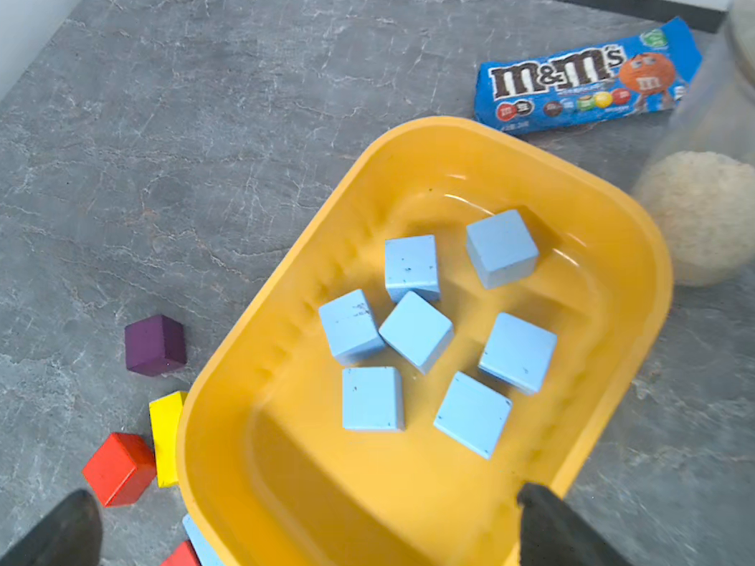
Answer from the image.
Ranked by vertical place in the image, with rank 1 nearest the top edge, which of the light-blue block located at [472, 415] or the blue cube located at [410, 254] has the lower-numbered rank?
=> the blue cube
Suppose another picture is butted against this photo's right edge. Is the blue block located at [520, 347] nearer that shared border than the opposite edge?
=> yes
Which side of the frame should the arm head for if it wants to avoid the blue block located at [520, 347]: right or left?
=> left
